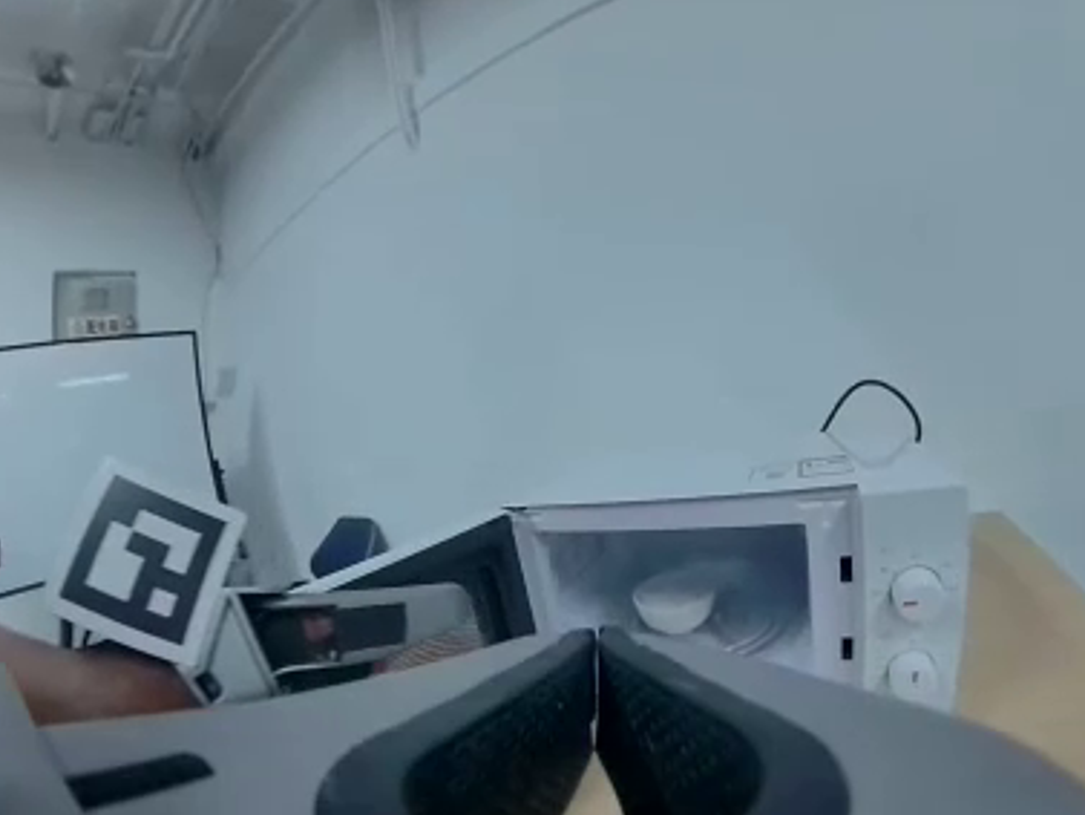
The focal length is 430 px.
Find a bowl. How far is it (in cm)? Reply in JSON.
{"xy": [674, 603], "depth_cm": 46.2}
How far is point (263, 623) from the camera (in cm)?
13.7
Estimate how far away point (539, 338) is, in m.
1.030
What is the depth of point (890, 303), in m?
0.718
